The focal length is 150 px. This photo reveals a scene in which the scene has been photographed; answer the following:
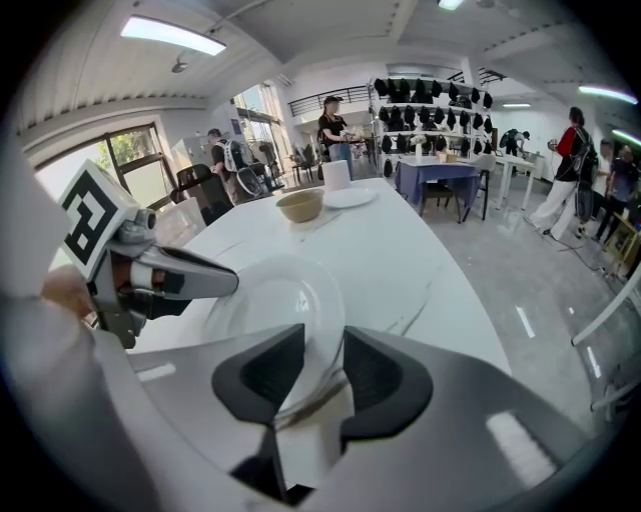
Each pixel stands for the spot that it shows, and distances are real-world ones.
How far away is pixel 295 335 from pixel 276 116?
731.5 cm

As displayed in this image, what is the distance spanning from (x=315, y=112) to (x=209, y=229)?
23.903 feet

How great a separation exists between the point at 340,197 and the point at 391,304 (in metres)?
0.36

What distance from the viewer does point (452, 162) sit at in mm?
1166

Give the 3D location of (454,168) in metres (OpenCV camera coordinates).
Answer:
(1.239, -0.795, 1.064)

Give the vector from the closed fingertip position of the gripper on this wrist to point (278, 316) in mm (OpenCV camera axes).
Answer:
(-39, 13, 37)

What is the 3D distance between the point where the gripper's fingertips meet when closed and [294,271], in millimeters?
64

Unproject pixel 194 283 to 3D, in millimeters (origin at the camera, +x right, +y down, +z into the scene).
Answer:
(-122, 30, 117)

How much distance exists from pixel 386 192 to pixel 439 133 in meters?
2.46

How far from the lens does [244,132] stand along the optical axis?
3412 mm

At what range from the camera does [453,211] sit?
1595mm

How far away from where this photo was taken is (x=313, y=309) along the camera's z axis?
5.12 inches

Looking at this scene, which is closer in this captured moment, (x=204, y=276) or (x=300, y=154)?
(x=204, y=276)

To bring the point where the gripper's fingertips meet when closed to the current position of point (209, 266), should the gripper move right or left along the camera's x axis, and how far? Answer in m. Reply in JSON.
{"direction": "left", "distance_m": 0.121}

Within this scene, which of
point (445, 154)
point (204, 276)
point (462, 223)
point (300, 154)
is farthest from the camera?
point (300, 154)

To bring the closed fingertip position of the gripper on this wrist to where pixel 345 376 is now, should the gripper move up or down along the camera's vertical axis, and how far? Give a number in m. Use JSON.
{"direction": "down", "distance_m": 0.040}

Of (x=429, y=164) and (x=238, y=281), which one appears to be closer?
(x=238, y=281)

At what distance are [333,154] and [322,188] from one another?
1695 millimetres

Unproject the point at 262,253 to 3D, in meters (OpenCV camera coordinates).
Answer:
(-0.111, 0.003, 0.263)

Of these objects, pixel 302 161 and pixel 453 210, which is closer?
pixel 453 210

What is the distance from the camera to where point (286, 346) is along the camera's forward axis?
0.08 m

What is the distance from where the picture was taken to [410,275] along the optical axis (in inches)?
6.18

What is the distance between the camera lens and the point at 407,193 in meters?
1.52

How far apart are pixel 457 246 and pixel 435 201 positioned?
1.14 meters

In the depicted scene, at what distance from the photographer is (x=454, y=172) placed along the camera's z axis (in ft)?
3.54

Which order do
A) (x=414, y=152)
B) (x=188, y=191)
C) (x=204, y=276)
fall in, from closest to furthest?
(x=204, y=276) < (x=188, y=191) < (x=414, y=152)

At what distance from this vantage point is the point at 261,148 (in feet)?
10.53
